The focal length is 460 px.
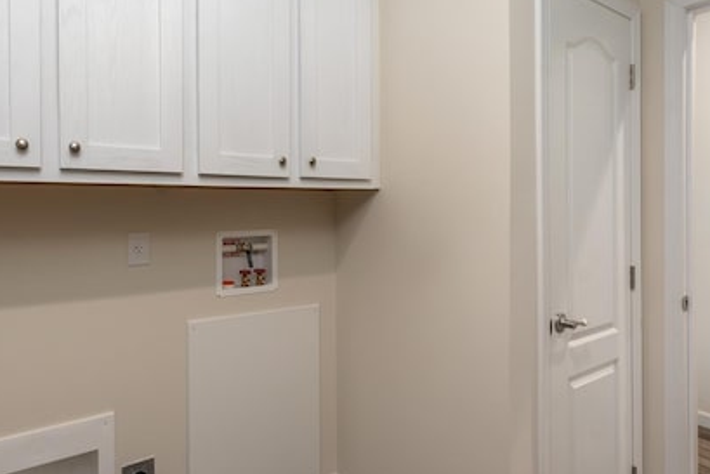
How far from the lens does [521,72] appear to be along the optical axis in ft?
4.73

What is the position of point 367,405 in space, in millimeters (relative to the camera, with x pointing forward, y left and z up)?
(1988, -33, -703)

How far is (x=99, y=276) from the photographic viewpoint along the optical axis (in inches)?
57.4

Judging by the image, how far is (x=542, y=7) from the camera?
1.49 meters

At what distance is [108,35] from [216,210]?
74 centimetres

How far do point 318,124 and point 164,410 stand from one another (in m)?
1.19

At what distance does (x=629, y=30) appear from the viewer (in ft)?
6.18

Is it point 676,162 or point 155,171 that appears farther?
point 676,162

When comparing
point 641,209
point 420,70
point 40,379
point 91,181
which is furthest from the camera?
point 641,209

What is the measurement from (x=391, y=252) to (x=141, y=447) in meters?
1.16

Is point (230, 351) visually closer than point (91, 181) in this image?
No

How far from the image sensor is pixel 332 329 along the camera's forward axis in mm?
2114

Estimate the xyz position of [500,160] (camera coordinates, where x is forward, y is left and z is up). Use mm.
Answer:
(1432, -424, 234)

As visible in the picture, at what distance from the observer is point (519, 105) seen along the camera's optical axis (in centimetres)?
144

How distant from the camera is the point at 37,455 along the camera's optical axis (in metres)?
1.35

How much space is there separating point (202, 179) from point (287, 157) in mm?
318

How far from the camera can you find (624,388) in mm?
1955

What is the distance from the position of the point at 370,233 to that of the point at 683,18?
1424 mm

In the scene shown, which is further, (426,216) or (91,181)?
(426,216)

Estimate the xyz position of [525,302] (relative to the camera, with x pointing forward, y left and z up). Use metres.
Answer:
(1.50, -0.51, -0.20)

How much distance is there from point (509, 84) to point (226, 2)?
905mm

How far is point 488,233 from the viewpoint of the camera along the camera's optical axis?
1.48 m

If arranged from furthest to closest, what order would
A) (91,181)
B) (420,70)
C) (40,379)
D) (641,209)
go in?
(641,209)
(420,70)
(40,379)
(91,181)
